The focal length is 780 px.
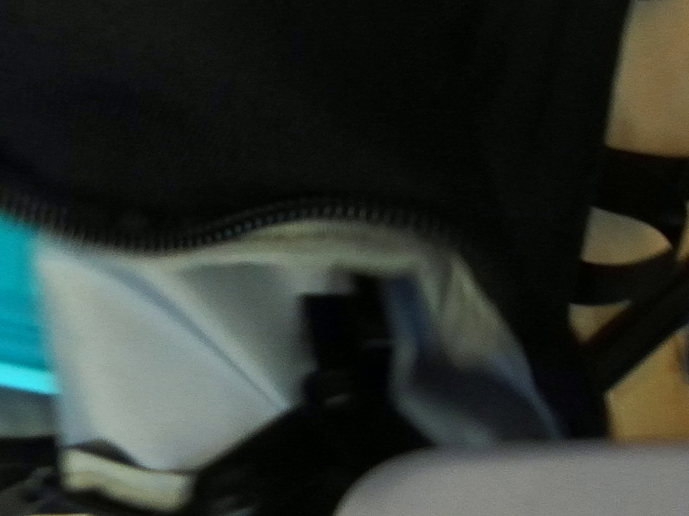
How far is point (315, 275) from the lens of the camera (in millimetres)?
137

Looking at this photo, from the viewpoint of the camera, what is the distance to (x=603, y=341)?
454 mm

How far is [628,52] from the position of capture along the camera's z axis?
411 millimetres

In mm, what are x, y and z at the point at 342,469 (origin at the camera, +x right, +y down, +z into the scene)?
(0, 28, 104)

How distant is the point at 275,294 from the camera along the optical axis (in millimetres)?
135

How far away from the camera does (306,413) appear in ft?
0.380

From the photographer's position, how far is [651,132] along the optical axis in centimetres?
43.8

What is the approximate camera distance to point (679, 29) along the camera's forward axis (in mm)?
428

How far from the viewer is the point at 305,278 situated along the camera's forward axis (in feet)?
0.448

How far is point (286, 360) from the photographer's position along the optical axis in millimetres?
133
